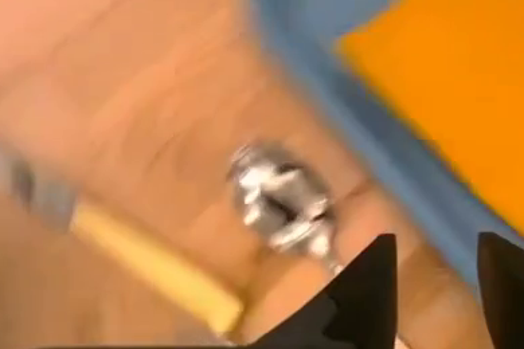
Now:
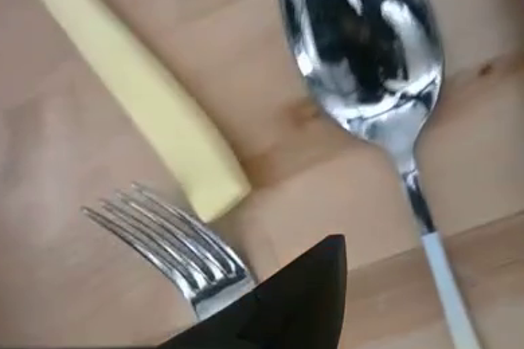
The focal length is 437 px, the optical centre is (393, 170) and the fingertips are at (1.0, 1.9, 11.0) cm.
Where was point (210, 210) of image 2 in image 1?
[224, 326]
